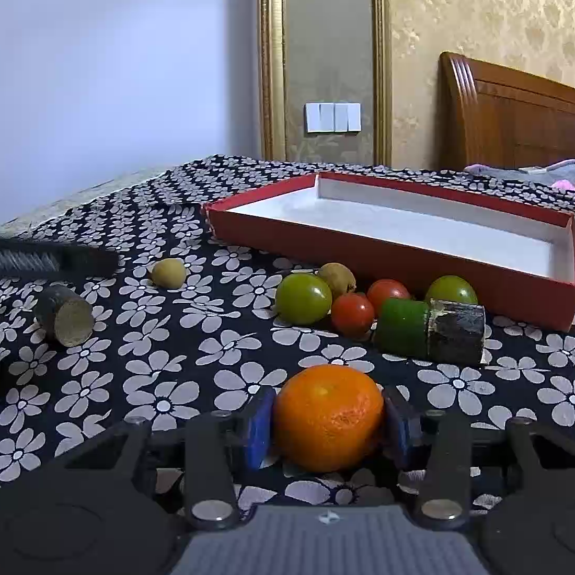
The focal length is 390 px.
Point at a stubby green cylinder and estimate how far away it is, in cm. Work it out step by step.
Location: (402, 326)
Endpoints: (400, 355), (403, 298)
Apparent size = sqrt((403 - 400)^2 + (355 - 298)^2) = 57 px
True size ≈ 3.1 cm
Depth = focal length * true size / apparent size = 390 * 3.1 / 57 = 21.2 cm
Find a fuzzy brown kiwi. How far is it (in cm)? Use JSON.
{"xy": [337, 278], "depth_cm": 25.7}
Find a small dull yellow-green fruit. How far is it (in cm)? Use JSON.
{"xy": [168, 273], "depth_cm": 28.9}
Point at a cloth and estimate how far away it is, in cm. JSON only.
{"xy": [123, 351], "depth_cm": 21.0}
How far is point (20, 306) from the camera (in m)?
0.258
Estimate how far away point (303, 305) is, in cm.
23.5
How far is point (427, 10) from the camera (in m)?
1.056
